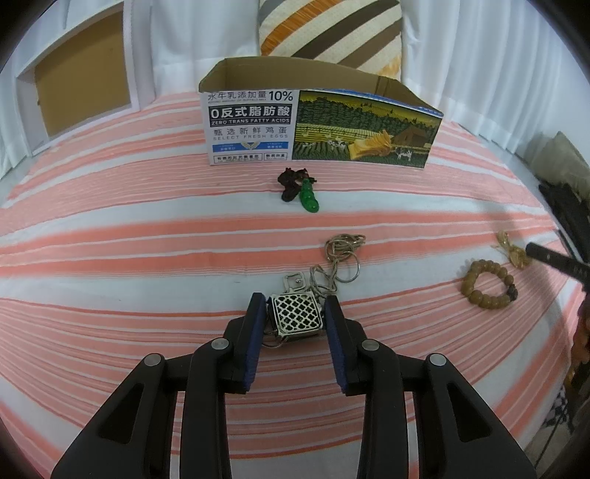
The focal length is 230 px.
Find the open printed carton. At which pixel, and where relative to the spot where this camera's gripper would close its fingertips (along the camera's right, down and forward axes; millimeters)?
(320, 125), offset (28, -153, 73)

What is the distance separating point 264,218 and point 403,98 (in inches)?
12.32

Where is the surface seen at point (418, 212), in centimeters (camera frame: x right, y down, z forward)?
(12.6, -3.2, 20.2)

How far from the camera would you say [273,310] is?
112mm

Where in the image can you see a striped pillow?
(332,29)

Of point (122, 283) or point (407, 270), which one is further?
point (407, 270)

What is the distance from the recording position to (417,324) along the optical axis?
12.6cm

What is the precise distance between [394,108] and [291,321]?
22.7cm

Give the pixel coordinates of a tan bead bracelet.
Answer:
[488, 285]

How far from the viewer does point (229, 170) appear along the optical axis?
213 millimetres

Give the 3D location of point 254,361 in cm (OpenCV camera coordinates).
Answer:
(-1.5, 4.5, 7.8)

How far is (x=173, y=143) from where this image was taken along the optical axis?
253 mm

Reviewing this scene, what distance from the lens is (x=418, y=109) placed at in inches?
7.59

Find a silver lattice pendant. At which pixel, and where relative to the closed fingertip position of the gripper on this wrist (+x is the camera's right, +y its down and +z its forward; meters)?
[295,314], offset (0.002, 0.001, -0.020)

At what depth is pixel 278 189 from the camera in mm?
200

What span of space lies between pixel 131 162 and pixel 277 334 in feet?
0.888

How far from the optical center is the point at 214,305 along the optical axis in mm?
125

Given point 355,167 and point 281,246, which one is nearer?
point 281,246

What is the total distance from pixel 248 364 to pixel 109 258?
146 mm

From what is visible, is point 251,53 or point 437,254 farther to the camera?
point 251,53

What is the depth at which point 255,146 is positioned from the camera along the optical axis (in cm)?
21.2
